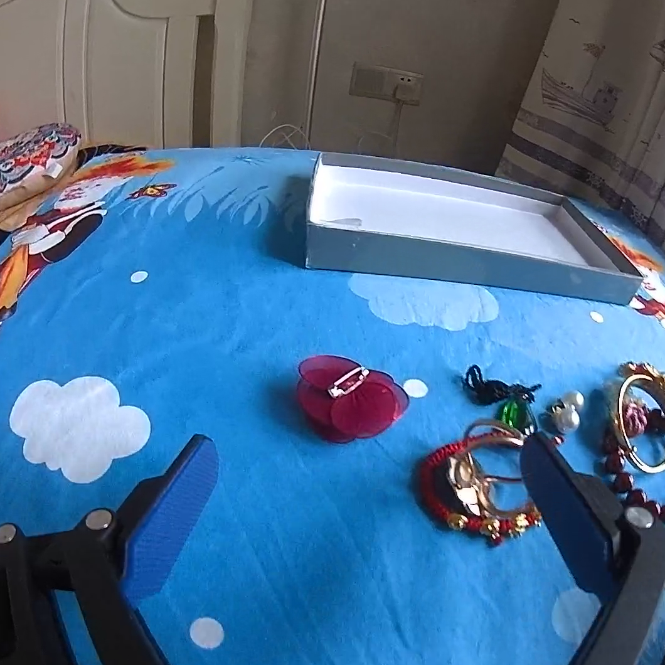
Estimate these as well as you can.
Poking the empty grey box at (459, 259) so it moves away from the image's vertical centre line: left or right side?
Left.
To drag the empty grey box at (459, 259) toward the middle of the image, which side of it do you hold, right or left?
Left.
